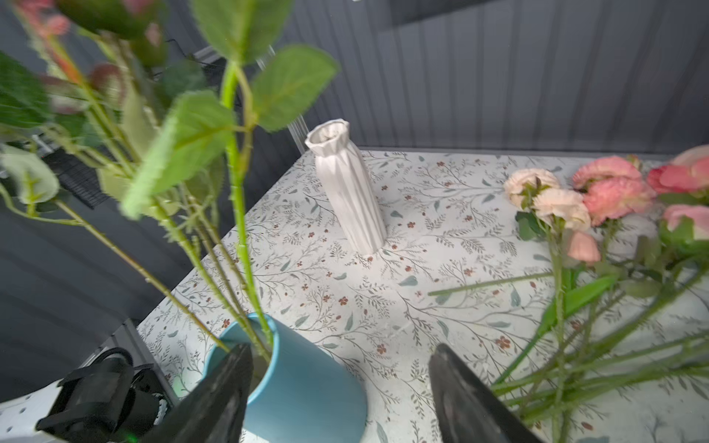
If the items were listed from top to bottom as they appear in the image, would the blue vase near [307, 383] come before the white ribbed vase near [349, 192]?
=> No
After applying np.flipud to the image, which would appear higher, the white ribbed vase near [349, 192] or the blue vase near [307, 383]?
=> The blue vase
